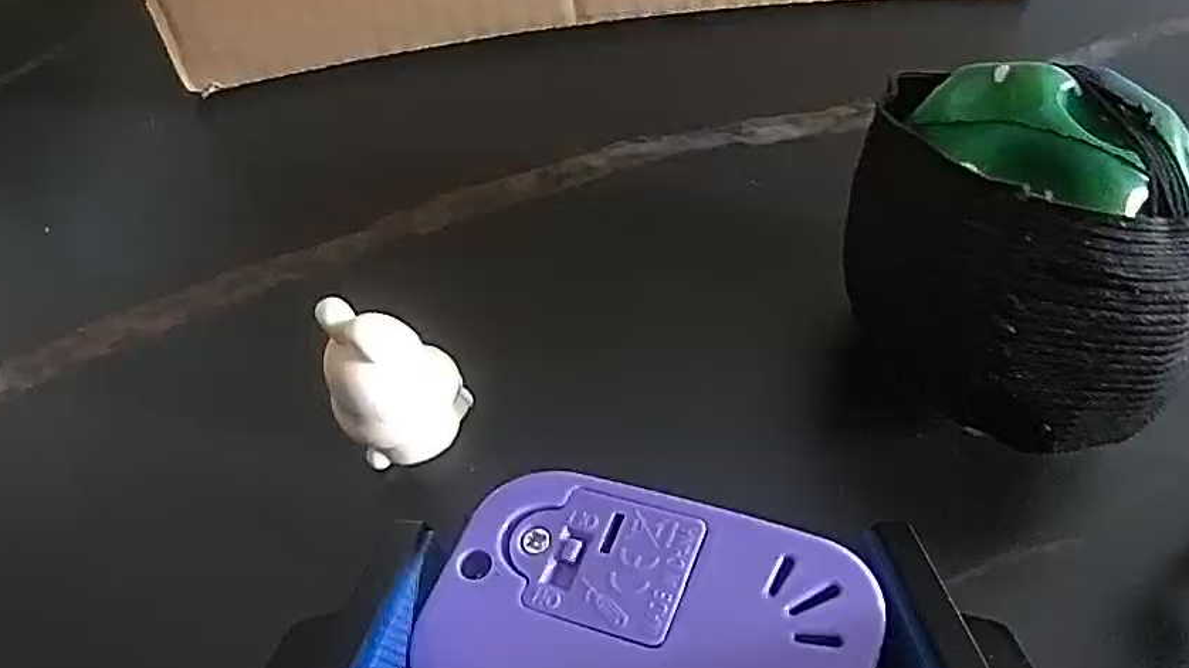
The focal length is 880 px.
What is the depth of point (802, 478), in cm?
14.2
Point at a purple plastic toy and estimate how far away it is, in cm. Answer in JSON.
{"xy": [647, 650], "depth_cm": 9.5}
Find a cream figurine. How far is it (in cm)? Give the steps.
Location: (396, 393)
Opposite edges: (331, 403), (435, 348)
Span in pixels = sqrt((435 - 331)**2 + (403 - 348)**2) = 118 px
Real span ~ 1.8 cm
Distance from the camera = focal length * real span / span in pixels = 880 * 1.8 / 118 = 13.4 cm
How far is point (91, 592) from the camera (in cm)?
13.0
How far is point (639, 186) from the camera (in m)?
0.181
